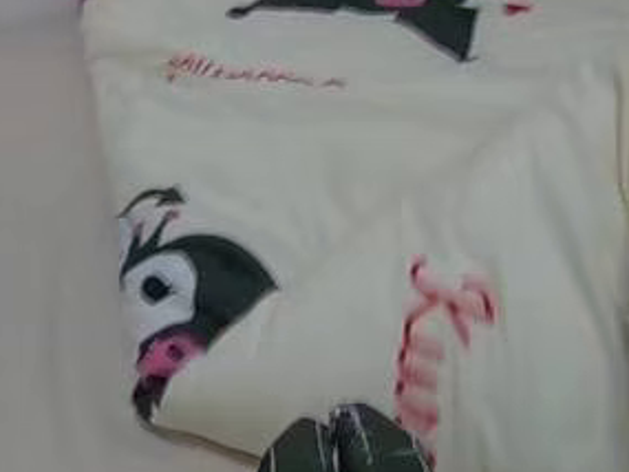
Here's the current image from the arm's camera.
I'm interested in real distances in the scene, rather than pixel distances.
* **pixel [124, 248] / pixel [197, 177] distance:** 6.9 centimetres
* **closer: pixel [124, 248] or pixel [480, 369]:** pixel [480, 369]
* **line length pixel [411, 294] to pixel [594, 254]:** 9.6 centimetres
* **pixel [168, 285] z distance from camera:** 53.7 centimetres
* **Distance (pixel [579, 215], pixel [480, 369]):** 10.5 centimetres
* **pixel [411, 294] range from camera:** 46.8 centimetres
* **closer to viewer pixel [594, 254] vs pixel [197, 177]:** pixel [594, 254]
